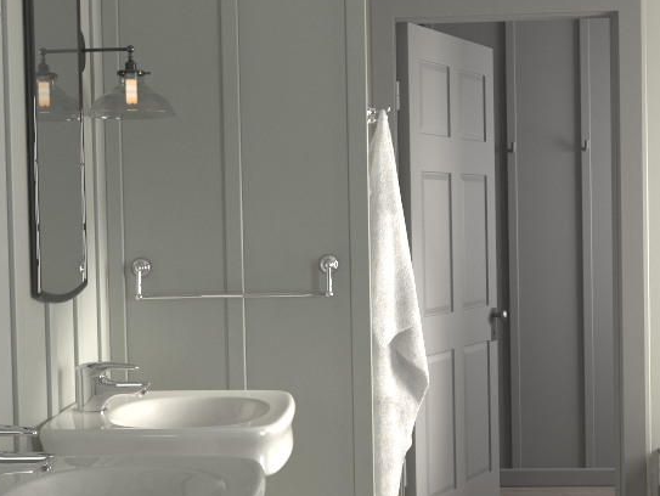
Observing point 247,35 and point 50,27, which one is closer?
point 50,27

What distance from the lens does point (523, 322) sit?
5406 millimetres

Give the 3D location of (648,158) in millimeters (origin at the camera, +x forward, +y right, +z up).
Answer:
(4073, 1196, 335)

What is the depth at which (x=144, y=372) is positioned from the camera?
3.12 meters

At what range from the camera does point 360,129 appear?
10.1ft

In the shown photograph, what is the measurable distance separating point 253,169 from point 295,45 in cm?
38

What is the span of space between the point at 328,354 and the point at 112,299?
2.12 feet

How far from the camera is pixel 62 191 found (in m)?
2.58

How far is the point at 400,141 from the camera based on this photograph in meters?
4.15

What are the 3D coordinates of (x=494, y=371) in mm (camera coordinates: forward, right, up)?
(4809, 730, -550)

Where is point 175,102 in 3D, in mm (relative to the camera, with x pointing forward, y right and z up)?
(3096, -446, 420)

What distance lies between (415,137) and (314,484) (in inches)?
62.2

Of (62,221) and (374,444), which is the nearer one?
(62,221)

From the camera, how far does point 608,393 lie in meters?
5.40

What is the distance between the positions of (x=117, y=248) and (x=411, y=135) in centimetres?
147

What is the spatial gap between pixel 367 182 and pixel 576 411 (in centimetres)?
277

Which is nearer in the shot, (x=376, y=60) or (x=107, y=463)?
(x=107, y=463)

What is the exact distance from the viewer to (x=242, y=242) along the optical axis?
3088 millimetres

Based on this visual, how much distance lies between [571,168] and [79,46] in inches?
126

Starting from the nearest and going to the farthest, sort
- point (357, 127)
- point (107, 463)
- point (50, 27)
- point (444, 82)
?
point (107, 463)
point (50, 27)
point (357, 127)
point (444, 82)

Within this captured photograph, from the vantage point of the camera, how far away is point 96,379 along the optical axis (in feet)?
8.43

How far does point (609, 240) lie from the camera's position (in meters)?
5.38

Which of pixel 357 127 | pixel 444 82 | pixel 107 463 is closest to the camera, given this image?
pixel 107 463
